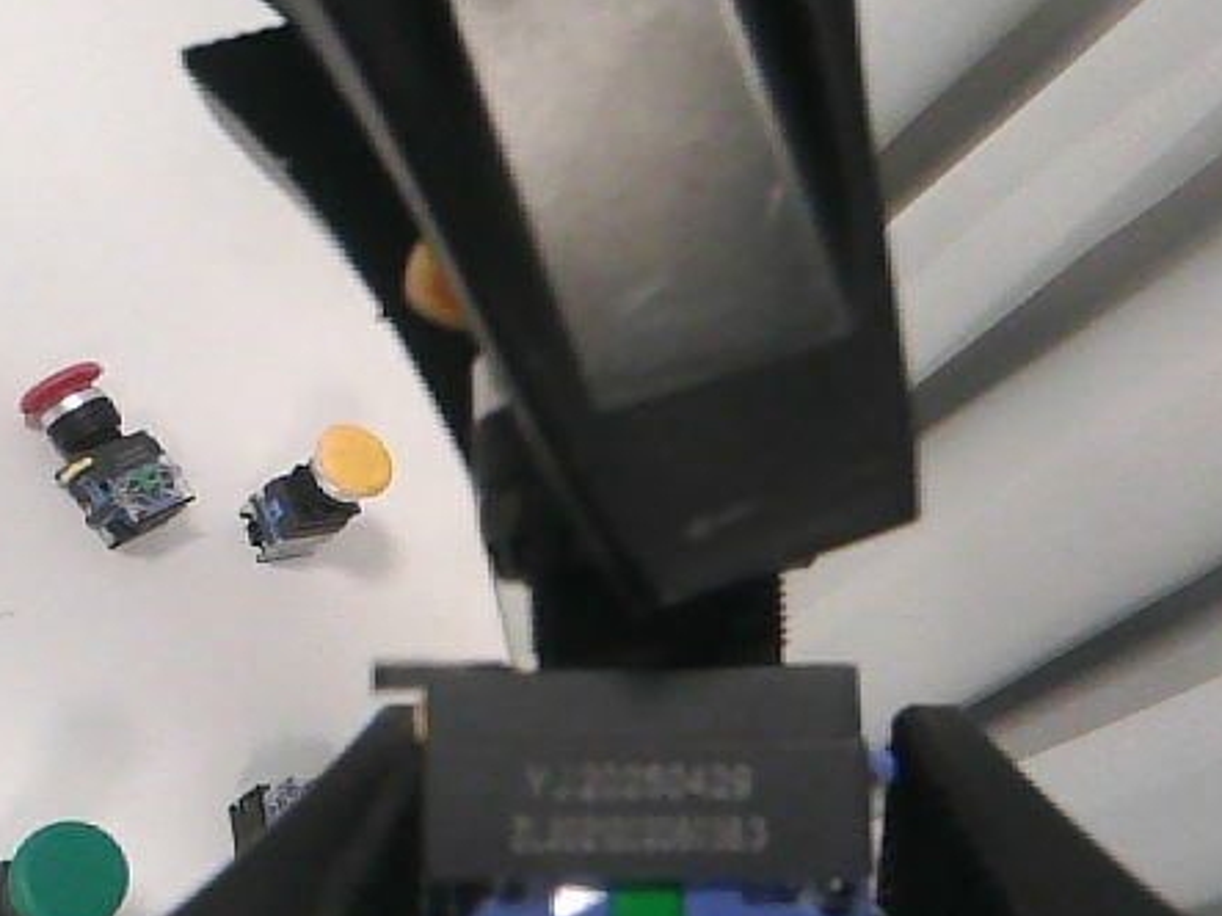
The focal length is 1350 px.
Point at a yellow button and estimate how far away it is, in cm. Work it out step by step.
Pixel: (354, 464)
Edge pixels: (325, 433), (382, 489)
Span in the image = sqrt((382 - 325)^2 + (489 - 433)^2) = 80 px
True span ≈ 3.7 cm
Depth = focal length * true span / span in the image = 1350 * 3.7 / 80 = 62.4 cm
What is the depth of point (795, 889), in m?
0.095
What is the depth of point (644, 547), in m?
0.086
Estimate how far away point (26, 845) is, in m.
0.456
